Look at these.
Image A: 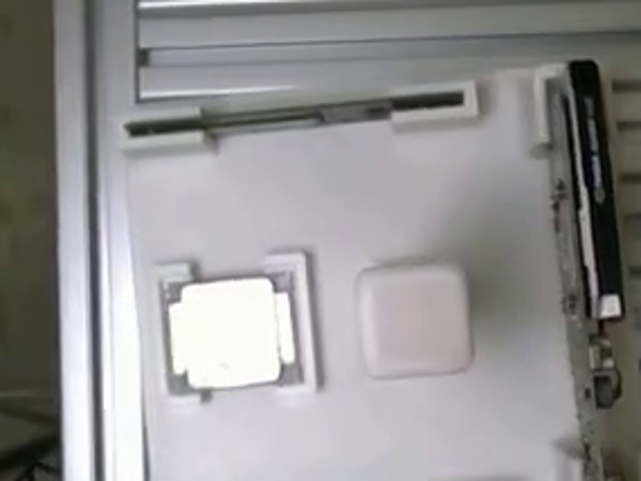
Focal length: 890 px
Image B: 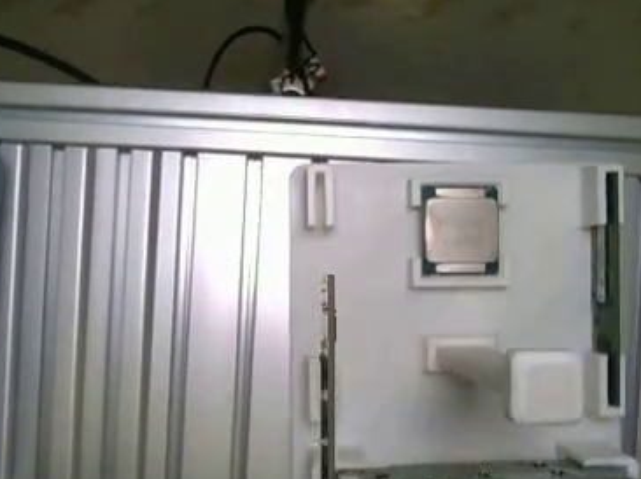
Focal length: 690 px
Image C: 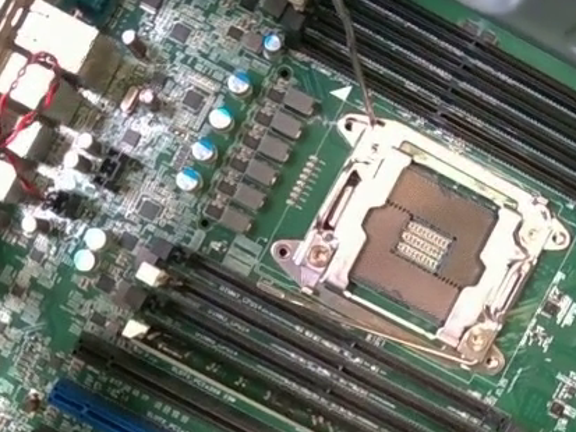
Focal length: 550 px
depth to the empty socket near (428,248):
8.6 in
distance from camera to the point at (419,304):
8.4 in
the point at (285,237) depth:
8.6 in
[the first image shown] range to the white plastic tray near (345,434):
14.4 in
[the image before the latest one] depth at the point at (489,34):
53.4 in
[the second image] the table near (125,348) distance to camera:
16.1 in
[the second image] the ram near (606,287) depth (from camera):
16.0 in
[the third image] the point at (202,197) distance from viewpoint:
8.6 in
